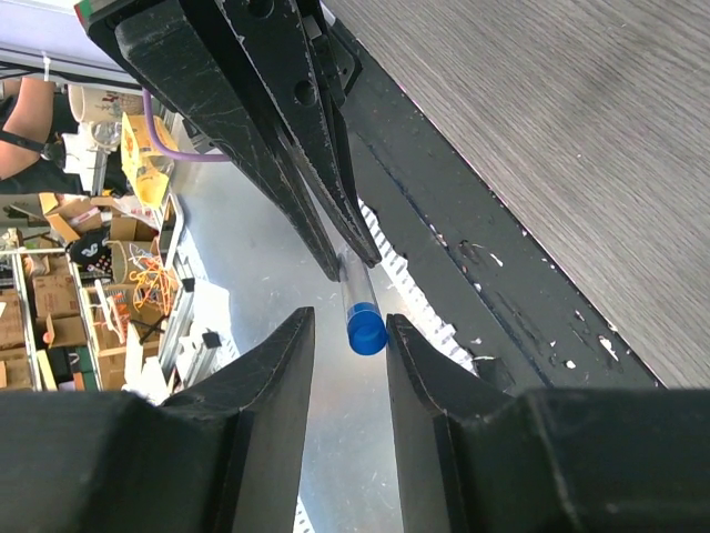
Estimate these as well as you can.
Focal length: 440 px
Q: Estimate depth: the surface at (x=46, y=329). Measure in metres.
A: 3.703m.
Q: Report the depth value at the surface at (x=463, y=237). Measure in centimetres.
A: 34.7cm.
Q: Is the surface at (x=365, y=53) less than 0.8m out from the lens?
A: Yes.
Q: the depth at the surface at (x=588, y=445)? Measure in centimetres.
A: 3.1cm.
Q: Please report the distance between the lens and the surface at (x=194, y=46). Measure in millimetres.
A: 129mm.
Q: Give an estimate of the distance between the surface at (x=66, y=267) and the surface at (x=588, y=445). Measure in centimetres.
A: 484.8cm.
